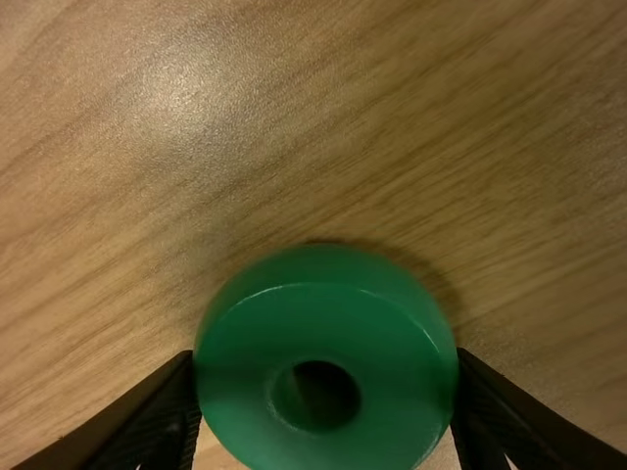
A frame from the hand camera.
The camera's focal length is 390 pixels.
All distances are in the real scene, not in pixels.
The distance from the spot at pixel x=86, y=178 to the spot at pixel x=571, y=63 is 0.104 m.
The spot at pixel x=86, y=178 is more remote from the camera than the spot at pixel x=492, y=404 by 0.021 m.
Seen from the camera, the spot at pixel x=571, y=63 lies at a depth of 0.071 m.
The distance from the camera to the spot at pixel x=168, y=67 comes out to 0.079 m.
